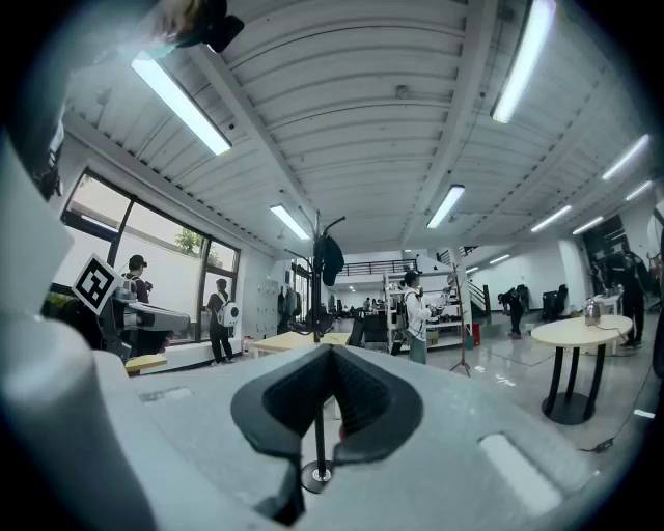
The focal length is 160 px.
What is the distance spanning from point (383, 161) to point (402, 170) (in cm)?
32.7

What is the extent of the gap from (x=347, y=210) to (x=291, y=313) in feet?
11.82

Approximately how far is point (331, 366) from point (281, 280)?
5375 mm

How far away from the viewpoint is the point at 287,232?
11.912ft

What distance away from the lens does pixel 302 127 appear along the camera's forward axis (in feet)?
4.16

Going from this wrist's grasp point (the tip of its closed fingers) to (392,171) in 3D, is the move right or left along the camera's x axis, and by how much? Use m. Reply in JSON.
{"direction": "right", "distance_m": 0.814}

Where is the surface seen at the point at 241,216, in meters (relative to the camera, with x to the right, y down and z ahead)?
(-1.853, -1.072, 2.814)

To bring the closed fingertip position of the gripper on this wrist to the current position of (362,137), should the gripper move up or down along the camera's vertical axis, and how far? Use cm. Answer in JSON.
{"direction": "up", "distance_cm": 148.9}

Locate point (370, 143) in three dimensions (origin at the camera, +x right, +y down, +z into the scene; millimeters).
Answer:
(425, -1418, 1467)

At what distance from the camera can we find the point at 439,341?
9.733ft

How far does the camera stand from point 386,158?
1649mm

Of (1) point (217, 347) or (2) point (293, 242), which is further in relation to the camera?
(2) point (293, 242)

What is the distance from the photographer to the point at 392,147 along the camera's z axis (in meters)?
1.50

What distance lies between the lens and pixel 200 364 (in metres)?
2.09

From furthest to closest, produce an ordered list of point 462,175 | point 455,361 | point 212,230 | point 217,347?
point 212,230 → point 217,347 → point 455,361 → point 462,175

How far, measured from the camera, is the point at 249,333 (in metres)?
3.14

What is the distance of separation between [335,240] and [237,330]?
3287 millimetres

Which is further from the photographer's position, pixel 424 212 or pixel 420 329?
pixel 424 212

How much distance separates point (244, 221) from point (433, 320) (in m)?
4.70

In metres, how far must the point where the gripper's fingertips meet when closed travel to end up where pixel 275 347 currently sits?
1.67

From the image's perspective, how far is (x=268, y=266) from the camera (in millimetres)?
4515

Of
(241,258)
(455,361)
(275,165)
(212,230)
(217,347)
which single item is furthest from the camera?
(241,258)

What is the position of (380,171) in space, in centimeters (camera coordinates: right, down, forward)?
(63.6, -132.4, 187.9)

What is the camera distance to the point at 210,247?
285.0cm

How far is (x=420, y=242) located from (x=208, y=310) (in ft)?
17.14

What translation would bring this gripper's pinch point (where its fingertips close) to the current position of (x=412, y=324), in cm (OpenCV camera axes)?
(101.7, 64.6, 171.6)

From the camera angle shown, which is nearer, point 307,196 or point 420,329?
point 420,329
